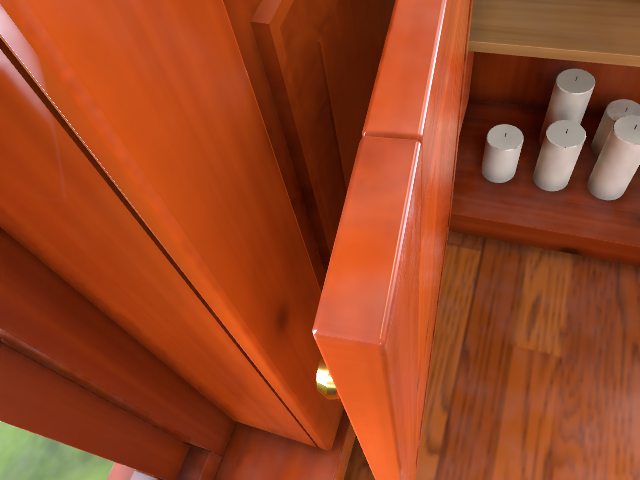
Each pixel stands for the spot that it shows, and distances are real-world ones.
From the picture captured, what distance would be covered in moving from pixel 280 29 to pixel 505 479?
2.646ft

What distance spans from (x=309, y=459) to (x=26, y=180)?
1.706 feet

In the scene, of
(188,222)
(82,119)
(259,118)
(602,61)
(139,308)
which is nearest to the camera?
(82,119)

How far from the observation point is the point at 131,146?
187 millimetres

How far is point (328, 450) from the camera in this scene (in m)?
0.65

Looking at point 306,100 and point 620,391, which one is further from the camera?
point 620,391

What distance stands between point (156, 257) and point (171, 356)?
0.22 metres

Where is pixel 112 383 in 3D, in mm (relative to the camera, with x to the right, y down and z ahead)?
(-162, 112, 419)

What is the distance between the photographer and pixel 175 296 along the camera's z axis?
30.3 cm

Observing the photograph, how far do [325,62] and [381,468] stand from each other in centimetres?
27.2

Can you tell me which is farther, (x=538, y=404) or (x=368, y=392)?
(x=538, y=404)

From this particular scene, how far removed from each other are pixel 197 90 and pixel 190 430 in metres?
0.44

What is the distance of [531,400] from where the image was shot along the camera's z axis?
3.001 feet

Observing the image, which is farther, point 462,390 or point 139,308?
point 462,390

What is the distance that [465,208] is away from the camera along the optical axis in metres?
1.05

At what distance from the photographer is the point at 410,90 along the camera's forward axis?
181mm

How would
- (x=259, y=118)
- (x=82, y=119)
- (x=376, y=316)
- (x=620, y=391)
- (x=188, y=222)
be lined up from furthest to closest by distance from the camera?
(x=620, y=391), (x=259, y=118), (x=188, y=222), (x=82, y=119), (x=376, y=316)

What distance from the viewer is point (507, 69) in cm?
110.5

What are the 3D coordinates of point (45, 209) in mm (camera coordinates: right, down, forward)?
(-128, -14, 250)

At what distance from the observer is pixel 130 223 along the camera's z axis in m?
0.23

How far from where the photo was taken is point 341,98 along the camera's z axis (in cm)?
43.8

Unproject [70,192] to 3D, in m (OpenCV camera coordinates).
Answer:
(-0.104, -0.020, 0.224)

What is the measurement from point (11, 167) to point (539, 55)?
70.1cm
